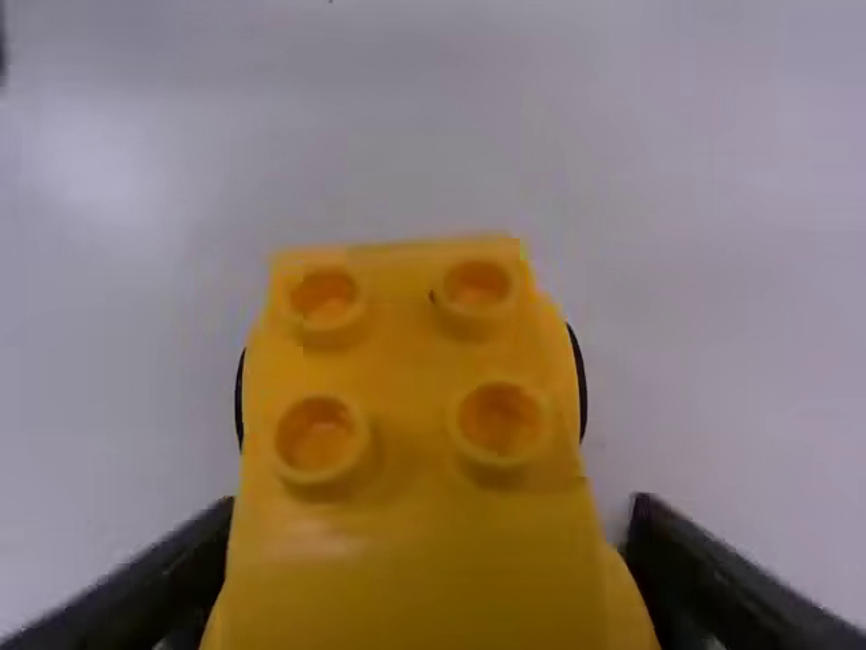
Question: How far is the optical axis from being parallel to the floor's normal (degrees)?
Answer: 38°

